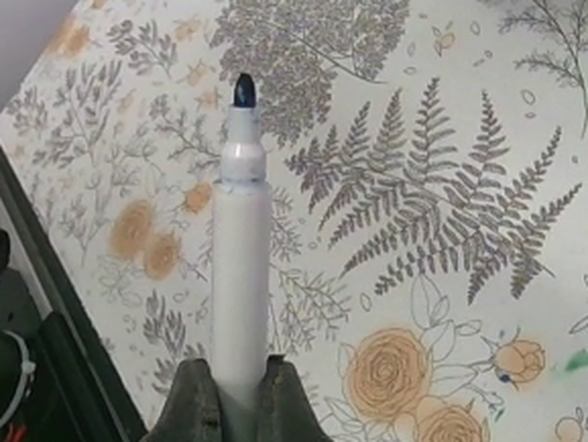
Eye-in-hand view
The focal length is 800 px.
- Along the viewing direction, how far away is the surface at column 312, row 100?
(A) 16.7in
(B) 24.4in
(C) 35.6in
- (A)
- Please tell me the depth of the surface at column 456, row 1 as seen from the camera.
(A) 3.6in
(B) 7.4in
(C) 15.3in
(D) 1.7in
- (C)
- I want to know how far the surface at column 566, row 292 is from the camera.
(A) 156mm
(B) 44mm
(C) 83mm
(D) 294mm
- (D)
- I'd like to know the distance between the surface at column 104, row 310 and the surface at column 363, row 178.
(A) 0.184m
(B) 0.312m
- (A)
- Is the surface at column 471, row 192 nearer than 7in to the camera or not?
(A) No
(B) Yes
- (A)
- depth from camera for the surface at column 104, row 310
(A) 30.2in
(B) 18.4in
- (B)
